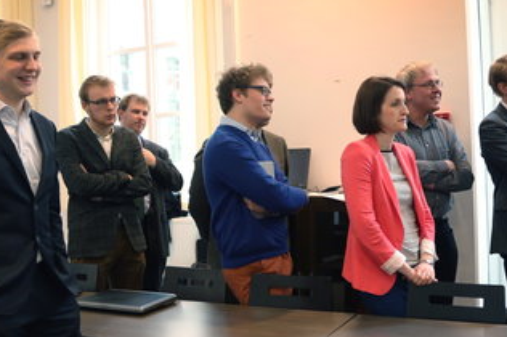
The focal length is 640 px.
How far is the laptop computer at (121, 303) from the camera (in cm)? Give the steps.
Opposite edges: (78, 297), (174, 302)
Actual size ~ 37.0 cm
Size in the image = sqrt((174 - 78)**2 + (302 - 297)**2) = 96 px
Distance from the camera = focal length * actual size / size in the image = 640 * 37.0 / 96 = 246.7 cm
